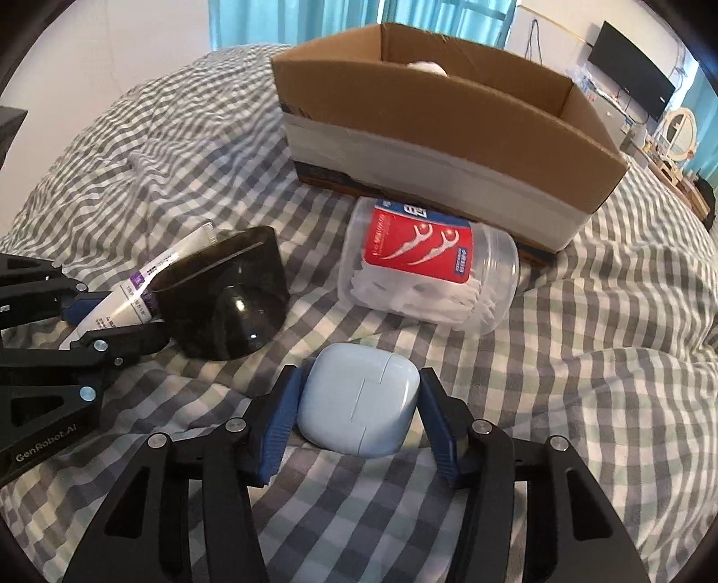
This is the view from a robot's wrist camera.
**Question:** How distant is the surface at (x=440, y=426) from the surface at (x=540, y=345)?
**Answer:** Around 3.8 in.

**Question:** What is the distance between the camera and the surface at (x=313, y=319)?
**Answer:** 6.0 in, roughly.

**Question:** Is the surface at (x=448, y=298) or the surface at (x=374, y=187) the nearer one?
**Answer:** It looks like the surface at (x=448, y=298) is nearer.

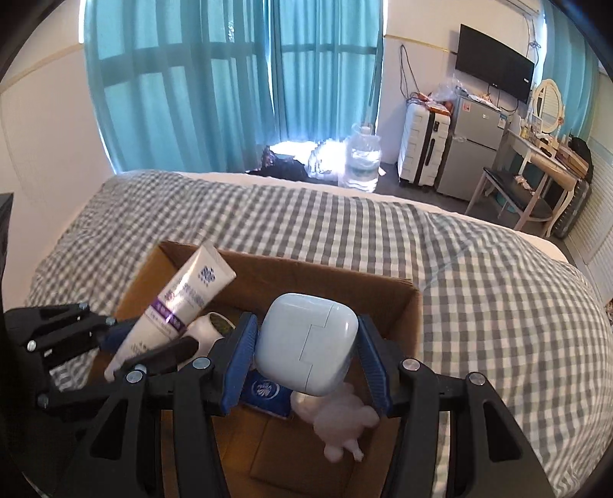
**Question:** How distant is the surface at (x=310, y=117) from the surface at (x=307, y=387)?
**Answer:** Around 87.6 in.

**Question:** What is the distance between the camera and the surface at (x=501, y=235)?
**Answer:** 10.3 in, roughly.

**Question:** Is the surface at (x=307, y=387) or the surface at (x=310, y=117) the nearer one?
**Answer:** It looks like the surface at (x=307, y=387) is nearer.

